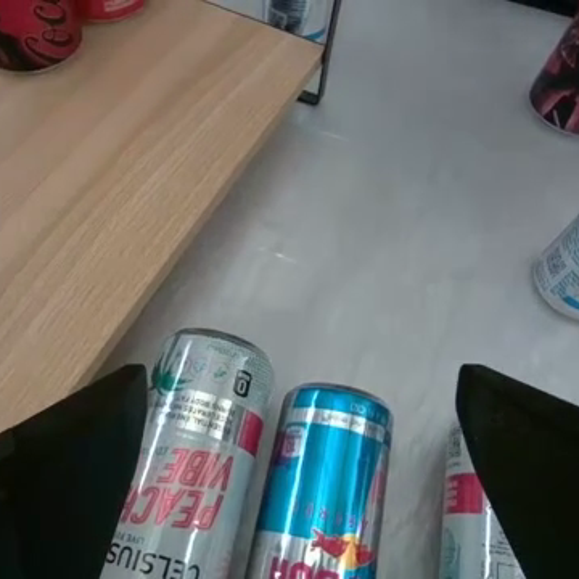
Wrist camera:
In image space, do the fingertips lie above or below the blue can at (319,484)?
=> The fingertips appear above the blue can at (319,484) in the picture.
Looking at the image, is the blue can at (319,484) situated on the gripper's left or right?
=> Right, no doubt.
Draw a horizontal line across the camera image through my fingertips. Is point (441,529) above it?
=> No.
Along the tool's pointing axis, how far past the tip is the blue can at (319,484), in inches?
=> Looks like 2.9 in.
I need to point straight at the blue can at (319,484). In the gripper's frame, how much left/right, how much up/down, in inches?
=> You'd move 0.7 in to the right and 3.5 in down.
